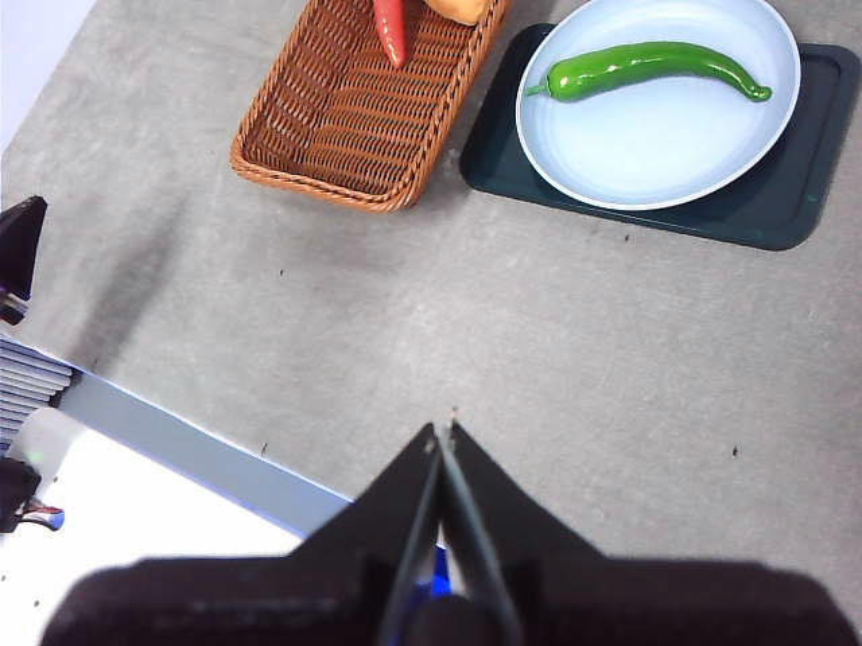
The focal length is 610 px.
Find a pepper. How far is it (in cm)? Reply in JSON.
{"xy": [647, 67], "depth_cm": 46.1}
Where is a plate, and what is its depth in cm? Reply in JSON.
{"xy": [633, 156], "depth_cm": 46.4}
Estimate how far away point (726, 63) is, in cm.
44.0
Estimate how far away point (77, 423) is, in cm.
57.7
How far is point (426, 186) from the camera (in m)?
0.526
